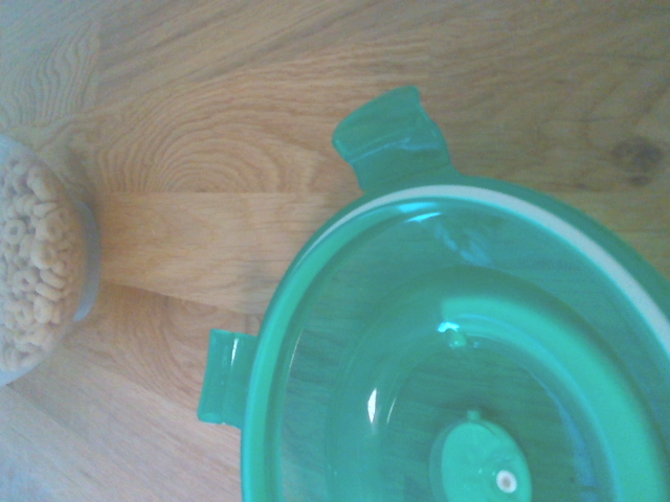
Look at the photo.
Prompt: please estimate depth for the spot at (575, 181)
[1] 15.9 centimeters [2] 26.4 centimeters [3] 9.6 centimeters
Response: [1] 15.9 centimeters

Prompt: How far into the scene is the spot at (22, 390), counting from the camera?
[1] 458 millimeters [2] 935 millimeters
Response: [1] 458 millimeters

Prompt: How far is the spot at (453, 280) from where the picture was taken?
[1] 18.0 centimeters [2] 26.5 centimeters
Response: [1] 18.0 centimeters

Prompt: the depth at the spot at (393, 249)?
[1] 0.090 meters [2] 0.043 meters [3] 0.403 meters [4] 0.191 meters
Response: [4] 0.191 meters

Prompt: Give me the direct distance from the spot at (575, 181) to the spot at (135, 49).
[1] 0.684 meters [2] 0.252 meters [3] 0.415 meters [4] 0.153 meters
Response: [2] 0.252 meters

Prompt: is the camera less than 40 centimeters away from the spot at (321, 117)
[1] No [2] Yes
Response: [2] Yes

